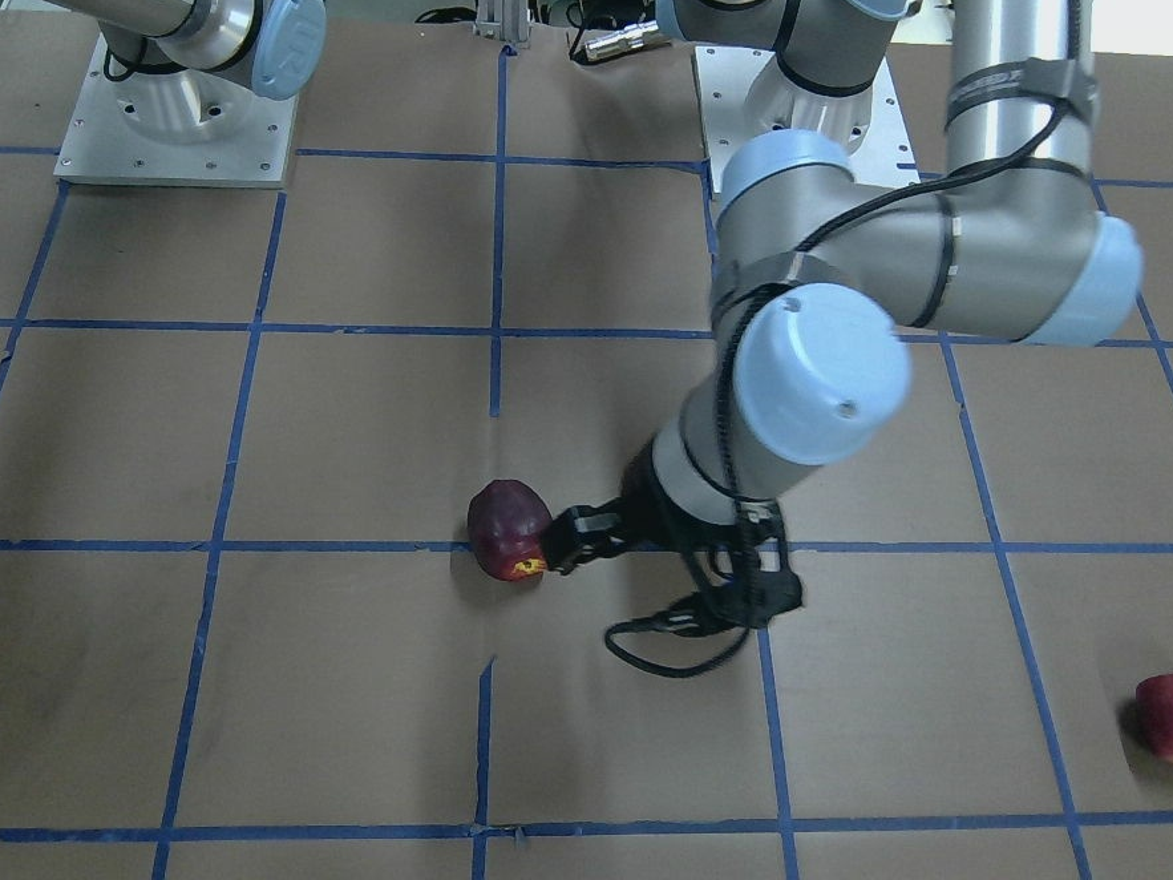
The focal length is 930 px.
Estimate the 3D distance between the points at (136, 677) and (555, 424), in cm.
43.3
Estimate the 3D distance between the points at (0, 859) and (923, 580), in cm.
80.2
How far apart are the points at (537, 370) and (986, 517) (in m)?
0.461
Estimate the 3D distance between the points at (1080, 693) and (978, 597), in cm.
11.1
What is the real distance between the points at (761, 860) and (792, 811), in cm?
4.6
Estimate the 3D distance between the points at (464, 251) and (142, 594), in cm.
47.3
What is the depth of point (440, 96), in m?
1.140
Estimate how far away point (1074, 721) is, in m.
0.799
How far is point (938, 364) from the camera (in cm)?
97.6
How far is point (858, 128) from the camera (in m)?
1.090
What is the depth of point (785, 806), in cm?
75.3
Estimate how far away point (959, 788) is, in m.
0.767
